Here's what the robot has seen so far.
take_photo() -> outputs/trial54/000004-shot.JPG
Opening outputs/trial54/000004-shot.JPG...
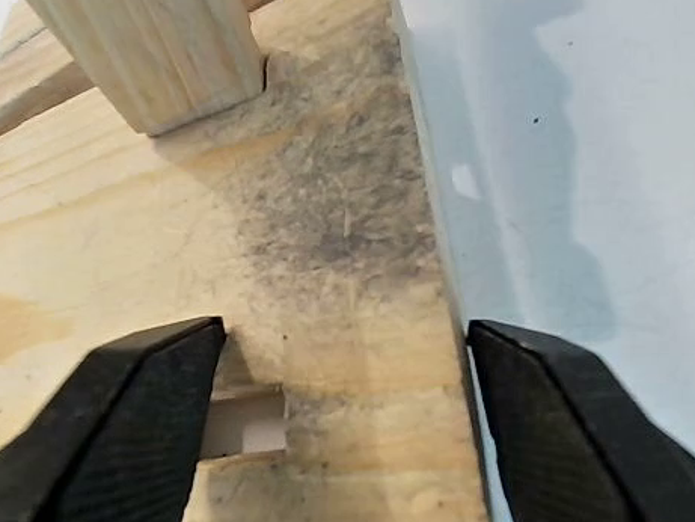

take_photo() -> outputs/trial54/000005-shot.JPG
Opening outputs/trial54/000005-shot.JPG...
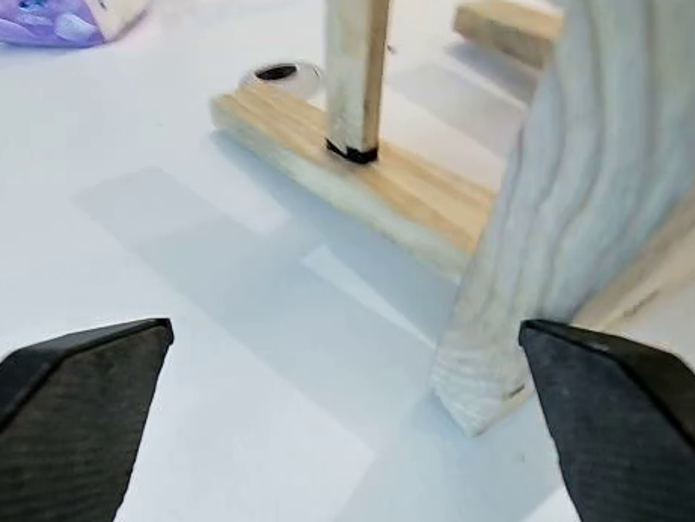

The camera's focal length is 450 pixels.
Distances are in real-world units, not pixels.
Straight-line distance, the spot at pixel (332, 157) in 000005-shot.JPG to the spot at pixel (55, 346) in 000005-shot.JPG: seventeen centimetres.
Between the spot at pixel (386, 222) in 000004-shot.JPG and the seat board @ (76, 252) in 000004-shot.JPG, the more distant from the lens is the seat board @ (76, 252) in 000004-shot.JPG.
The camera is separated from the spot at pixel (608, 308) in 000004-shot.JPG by eleven centimetres.
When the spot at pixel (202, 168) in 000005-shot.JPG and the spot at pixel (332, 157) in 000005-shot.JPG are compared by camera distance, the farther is the spot at pixel (202, 168) in 000005-shot.JPG.
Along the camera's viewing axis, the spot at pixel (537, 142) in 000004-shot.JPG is thirteen centimetres out.
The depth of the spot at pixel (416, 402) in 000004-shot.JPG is eight centimetres.
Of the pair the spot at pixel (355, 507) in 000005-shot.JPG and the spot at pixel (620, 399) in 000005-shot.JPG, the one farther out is the spot at pixel (355, 507) in 000005-shot.JPG.
